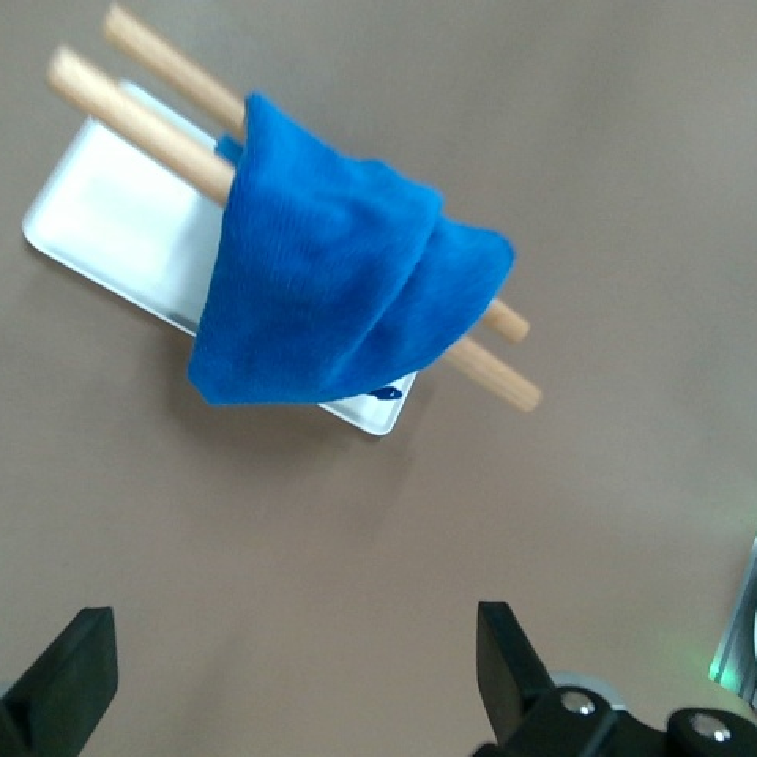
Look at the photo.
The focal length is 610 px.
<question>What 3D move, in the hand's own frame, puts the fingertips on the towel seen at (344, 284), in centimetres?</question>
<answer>right 1.3 cm, then up 9.4 cm, then forward 7.8 cm</answer>
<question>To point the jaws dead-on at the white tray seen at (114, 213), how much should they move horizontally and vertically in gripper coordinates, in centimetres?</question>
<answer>left 11.1 cm, then up 14.0 cm</answer>
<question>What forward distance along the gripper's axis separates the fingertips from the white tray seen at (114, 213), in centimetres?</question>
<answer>about 17.7 cm</answer>
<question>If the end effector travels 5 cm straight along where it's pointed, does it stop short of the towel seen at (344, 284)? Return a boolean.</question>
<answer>true</answer>
